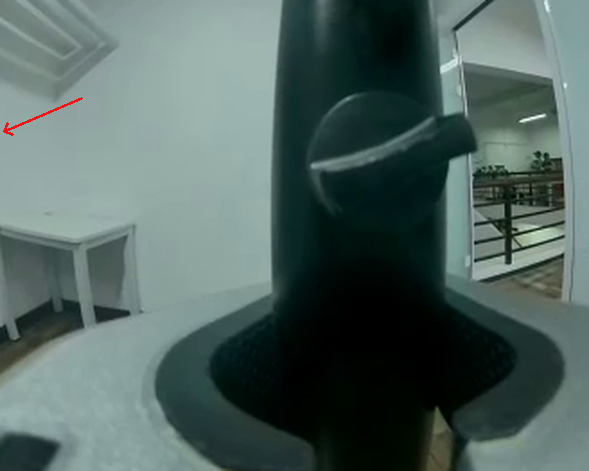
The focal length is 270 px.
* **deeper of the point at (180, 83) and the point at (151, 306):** point at (151, 306)
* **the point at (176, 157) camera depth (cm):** 183
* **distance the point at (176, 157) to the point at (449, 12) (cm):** 257
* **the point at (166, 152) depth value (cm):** 183
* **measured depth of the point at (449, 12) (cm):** 154
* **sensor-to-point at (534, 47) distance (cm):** 175
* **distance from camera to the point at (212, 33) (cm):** 164
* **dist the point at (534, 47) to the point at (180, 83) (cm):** 363
